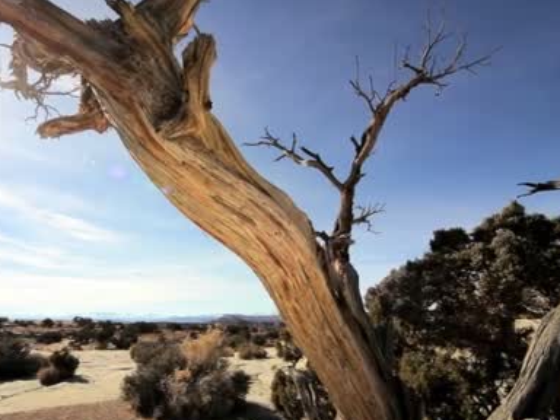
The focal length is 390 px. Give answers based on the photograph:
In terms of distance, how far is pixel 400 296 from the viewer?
758 centimetres

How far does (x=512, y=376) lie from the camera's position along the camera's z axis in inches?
271

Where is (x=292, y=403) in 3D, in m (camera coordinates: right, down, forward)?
(0.25, 4.16, 8.41)

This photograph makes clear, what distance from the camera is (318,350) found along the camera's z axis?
82.9 inches

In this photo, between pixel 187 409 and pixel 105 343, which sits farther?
pixel 105 343

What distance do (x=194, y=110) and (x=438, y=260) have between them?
281 inches

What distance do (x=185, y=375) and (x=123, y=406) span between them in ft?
6.02

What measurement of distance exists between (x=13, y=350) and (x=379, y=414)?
53.9ft

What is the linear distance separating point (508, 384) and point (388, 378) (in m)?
5.90

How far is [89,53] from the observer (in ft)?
6.23

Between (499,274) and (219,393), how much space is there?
254 inches

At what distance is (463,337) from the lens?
7.34 meters

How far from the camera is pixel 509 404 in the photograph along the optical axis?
9.82ft

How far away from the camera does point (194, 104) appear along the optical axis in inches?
73.5

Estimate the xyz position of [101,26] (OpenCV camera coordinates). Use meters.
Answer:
(-0.93, -0.95, 2.01)

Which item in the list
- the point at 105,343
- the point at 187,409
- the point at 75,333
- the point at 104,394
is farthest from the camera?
the point at 75,333

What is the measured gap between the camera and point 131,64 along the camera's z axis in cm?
193

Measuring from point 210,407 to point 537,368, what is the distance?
7523 mm

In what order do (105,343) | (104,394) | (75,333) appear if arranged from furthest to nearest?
1. (75,333)
2. (105,343)
3. (104,394)

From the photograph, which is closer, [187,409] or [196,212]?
[196,212]

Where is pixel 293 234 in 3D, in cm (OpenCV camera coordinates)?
(6, 12, 196)

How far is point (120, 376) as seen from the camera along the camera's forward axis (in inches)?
511

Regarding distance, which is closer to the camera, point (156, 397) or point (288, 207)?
point (288, 207)
